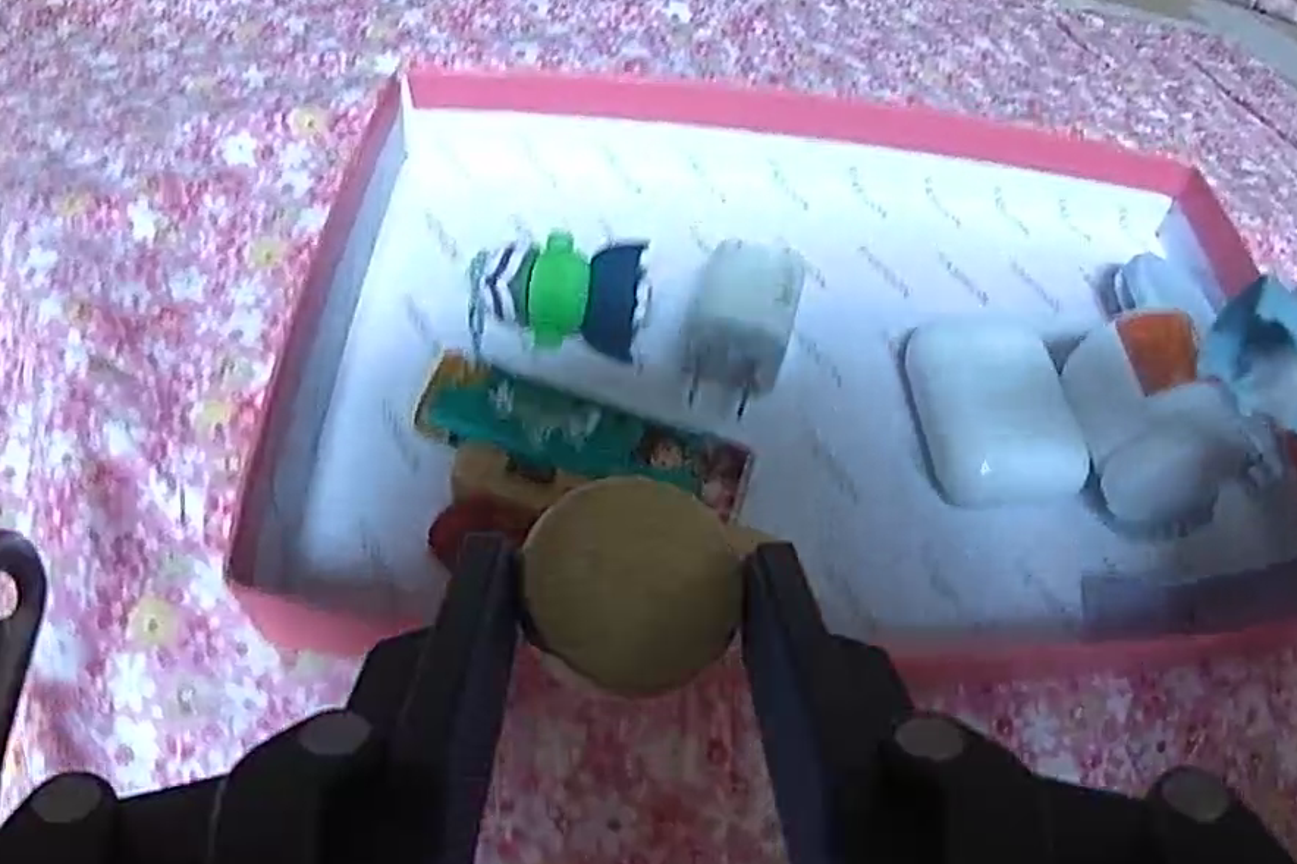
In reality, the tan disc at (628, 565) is 3 centimetres wide.
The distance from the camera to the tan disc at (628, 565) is 11 centimetres.
